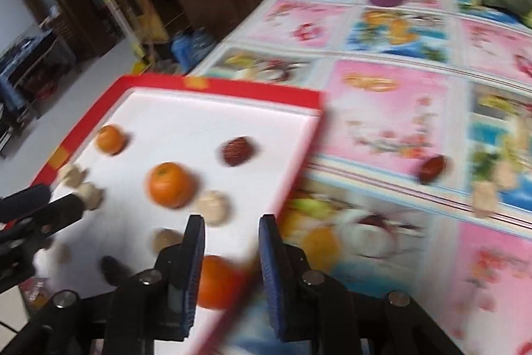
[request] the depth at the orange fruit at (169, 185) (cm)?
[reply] Somewhere near 20.2 cm.
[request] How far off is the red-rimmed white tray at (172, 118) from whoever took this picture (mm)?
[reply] Maybe 297 mm.
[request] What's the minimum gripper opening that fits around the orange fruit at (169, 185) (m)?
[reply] roughly 0.037 m
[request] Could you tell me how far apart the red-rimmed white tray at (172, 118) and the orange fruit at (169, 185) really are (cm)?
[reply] Best guess: 11.4 cm.
